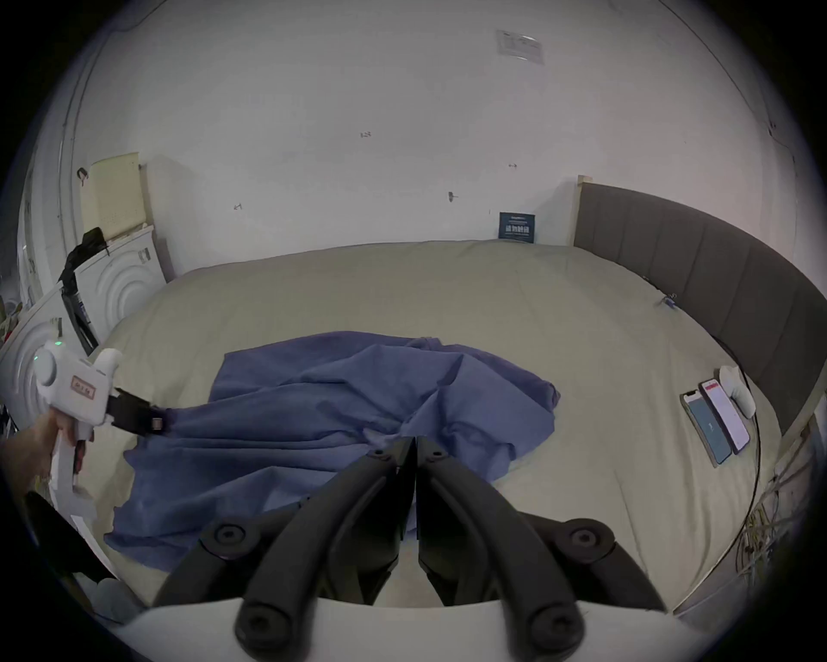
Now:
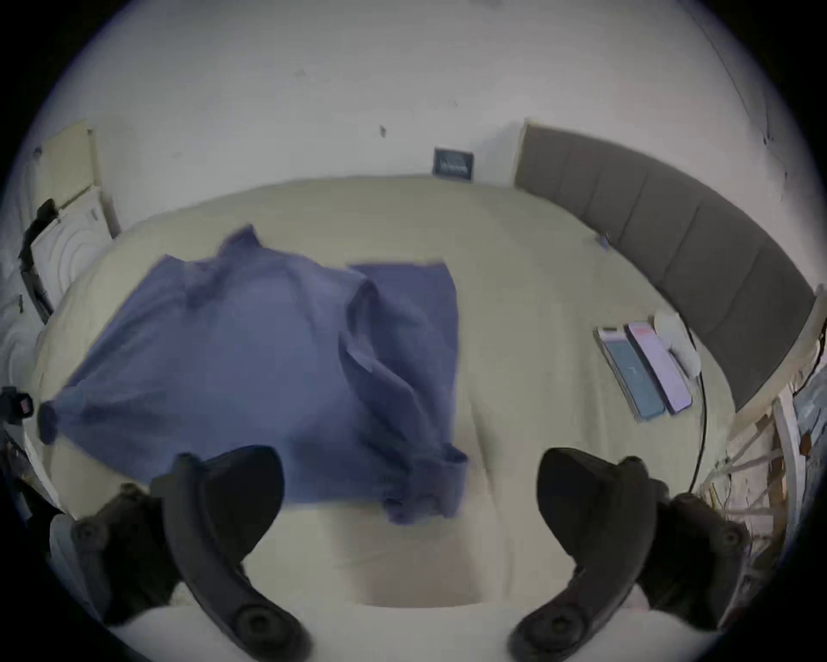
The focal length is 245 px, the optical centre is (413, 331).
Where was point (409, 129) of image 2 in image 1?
[474, 193]
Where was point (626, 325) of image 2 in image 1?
[699, 384]
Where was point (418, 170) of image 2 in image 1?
[484, 234]
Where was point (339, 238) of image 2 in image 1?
[449, 318]
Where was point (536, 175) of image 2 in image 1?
[597, 236]
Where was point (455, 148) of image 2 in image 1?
[518, 211]
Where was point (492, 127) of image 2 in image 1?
[549, 187]
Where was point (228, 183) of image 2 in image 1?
[294, 241]
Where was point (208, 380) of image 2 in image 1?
hidden
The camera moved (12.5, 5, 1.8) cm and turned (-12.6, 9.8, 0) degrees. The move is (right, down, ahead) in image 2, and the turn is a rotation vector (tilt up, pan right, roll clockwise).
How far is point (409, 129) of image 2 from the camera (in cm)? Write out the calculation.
Match in image 1: (474, 193)
Lens distortion: too large to triangulate
Depth by eye ~ 76.9 cm
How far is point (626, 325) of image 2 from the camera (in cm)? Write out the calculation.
Match in image 1: (699, 384)
Lens distortion: too large to triangulate
Depth by eye ~ 30.9 cm
